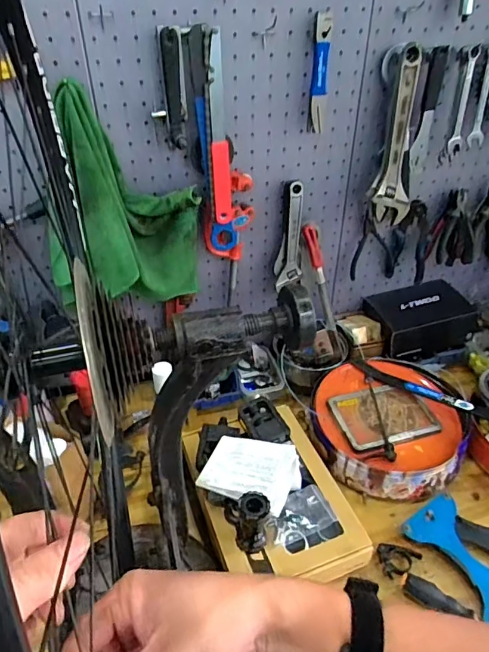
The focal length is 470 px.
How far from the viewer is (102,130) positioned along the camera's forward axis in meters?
0.737

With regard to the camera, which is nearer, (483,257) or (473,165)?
(473,165)

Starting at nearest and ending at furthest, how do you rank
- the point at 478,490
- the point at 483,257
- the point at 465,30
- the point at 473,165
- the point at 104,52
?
the point at 104,52
the point at 465,30
the point at 478,490
the point at 473,165
the point at 483,257

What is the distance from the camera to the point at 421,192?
963mm

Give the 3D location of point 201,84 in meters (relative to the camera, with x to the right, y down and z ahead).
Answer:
(-0.066, -0.372, 0.725)

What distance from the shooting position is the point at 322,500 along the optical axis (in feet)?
2.525

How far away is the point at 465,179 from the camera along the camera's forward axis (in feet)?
3.212

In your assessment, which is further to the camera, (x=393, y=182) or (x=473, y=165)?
(x=473, y=165)

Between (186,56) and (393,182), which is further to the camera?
(393,182)

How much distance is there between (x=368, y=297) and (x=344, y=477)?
44.8 cm

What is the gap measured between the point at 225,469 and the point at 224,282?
38.8 cm

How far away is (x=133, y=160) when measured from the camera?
799mm

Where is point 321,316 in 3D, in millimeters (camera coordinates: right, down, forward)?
(164, -20, 1005)

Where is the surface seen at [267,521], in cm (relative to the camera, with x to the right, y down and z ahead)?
(3.6, 31.0, 74.7)

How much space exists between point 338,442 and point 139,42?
2.397 ft

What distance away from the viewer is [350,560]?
718 millimetres

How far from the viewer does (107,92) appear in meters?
0.731

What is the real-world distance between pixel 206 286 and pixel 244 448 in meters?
0.349

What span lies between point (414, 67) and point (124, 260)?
22.36 inches

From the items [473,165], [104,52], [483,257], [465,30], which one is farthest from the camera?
[483,257]

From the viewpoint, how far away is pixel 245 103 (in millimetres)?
792

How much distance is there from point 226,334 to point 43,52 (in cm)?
56.6

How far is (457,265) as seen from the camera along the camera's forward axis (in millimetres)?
1086
